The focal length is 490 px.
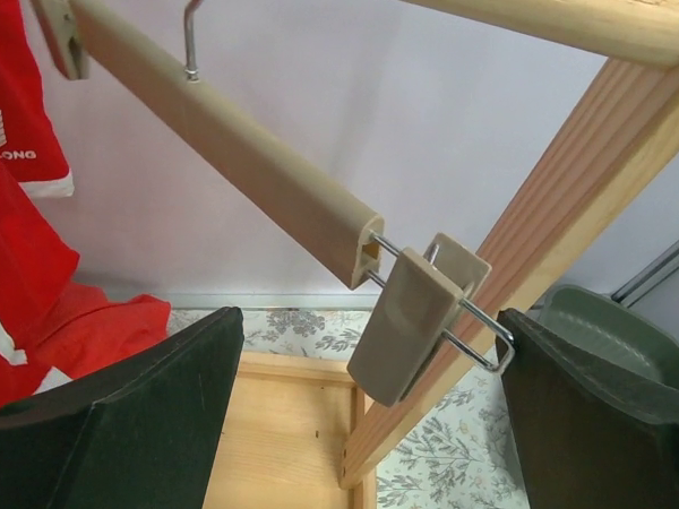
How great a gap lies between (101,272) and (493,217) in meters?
0.51

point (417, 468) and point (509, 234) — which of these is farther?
point (417, 468)

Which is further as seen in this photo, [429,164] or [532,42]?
[429,164]

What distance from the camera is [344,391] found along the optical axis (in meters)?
0.64

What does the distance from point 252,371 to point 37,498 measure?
569 millimetres

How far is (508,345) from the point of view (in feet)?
0.42

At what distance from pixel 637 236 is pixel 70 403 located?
830mm

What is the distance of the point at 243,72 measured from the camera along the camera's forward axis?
1.446 ft

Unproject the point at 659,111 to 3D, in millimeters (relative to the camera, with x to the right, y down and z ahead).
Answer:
(113, -51, 163)

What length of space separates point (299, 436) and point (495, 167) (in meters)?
0.40

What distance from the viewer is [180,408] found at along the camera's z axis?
0.348ft

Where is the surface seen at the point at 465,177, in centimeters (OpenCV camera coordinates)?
(15.4, -9.4, 58.0)

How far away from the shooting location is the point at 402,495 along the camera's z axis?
58.6cm

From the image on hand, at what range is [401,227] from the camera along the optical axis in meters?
0.64

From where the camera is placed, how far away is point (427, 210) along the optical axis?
62.2cm

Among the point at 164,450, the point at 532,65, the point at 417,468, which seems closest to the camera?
the point at 164,450

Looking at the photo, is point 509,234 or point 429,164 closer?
point 509,234

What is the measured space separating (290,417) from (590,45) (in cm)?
54.9

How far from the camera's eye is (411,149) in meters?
0.54

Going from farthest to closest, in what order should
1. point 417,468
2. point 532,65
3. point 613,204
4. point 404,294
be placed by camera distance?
1. point 417,468
2. point 532,65
3. point 613,204
4. point 404,294

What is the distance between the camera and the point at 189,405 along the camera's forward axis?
0.11 m

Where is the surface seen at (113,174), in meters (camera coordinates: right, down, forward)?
(-0.227, -0.081, 0.509)

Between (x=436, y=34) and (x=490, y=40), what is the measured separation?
0.181 ft
